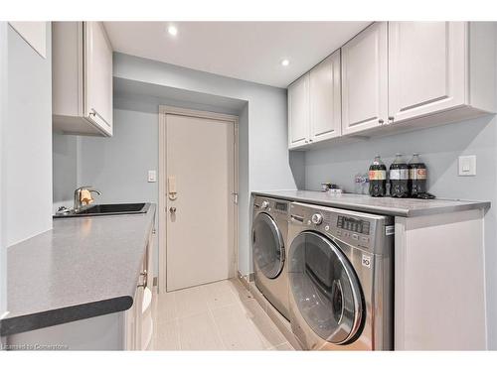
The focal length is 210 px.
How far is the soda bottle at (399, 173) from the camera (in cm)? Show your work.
Endpoints: (398, 153), (398, 197)
Physical span ≈ 31.0 cm
Apparent span = 197 − 153 = 44 px
Depth = focal length × physical span ÷ apparent span = 210 × 31.0 ÷ 44 = 148.0 cm
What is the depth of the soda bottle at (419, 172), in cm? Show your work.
Endpoints: (417, 153), (419, 197)
Physical span ≈ 29.4 cm
Apparent span = √((419 − 417)² + (197 − 153)²) = 44 px
Depth = focal length × physical span ÷ apparent span = 210 × 29.4 ÷ 44 = 140.3 cm
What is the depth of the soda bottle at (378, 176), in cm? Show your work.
Endpoints: (377, 155), (377, 197)
Physical span ≈ 31.7 cm
Apparent span = 197 − 155 = 42 px
Depth = focal length × physical span ÷ apparent span = 210 × 31.7 ÷ 42 = 158.5 cm
